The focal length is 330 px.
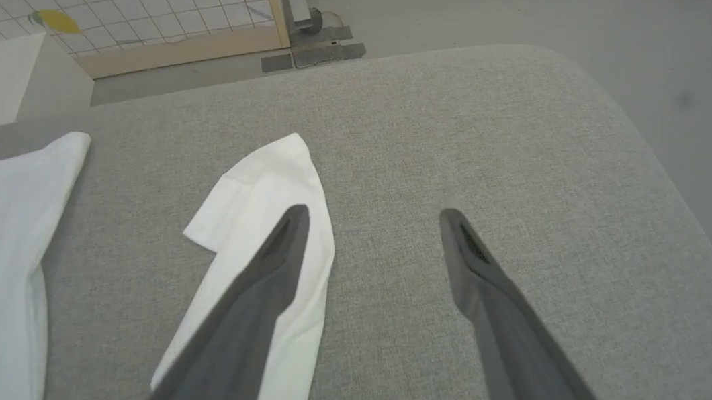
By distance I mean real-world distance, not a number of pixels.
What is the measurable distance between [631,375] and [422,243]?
0.460ft

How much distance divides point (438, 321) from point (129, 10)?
81.4 cm

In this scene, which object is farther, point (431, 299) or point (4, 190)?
point (4, 190)

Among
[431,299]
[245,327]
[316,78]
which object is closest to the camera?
[245,327]

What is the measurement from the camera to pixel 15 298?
20.8cm

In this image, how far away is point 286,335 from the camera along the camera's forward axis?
0.20 meters

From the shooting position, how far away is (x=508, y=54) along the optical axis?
0.31 meters

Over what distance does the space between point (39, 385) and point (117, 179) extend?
5.40 inches

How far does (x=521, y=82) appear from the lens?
0.955 ft

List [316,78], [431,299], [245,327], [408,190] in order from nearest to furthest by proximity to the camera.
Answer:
[245,327]
[431,299]
[408,190]
[316,78]

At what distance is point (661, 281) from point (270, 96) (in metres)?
0.32

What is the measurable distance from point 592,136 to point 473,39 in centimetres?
64.3

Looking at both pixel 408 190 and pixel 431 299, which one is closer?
pixel 431 299

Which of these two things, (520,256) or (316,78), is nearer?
(520,256)

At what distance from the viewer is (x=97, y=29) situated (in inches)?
26.23

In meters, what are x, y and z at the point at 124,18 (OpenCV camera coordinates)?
(-0.477, -0.374, 0.657)

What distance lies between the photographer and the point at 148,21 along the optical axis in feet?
2.21

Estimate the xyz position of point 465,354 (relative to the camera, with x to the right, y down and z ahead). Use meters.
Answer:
(0.063, 0.088, 0.191)

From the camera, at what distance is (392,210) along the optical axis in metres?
0.23

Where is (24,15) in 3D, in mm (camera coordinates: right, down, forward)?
(-653, -364, 610)

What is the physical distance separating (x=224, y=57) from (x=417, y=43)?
47.1 centimetres

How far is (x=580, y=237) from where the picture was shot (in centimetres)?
22.6

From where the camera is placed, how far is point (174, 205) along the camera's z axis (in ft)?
0.78
